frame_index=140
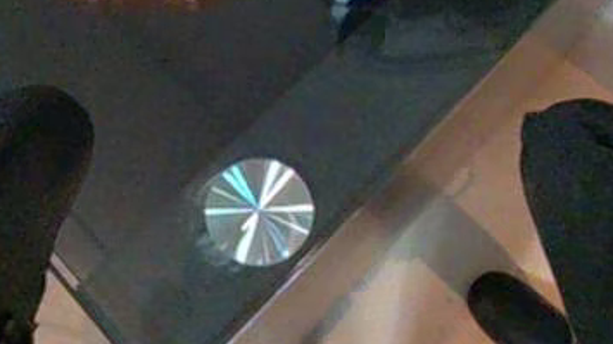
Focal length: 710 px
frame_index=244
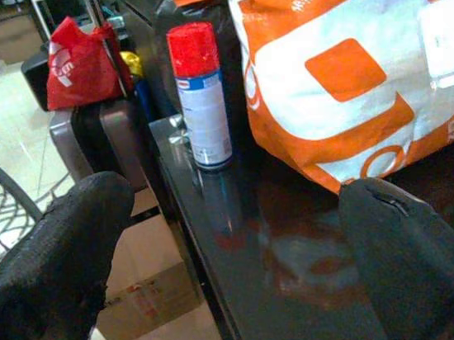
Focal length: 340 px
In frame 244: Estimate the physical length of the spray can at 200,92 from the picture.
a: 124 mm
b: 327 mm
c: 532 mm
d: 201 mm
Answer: d
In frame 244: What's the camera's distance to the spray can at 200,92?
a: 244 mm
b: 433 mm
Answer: b
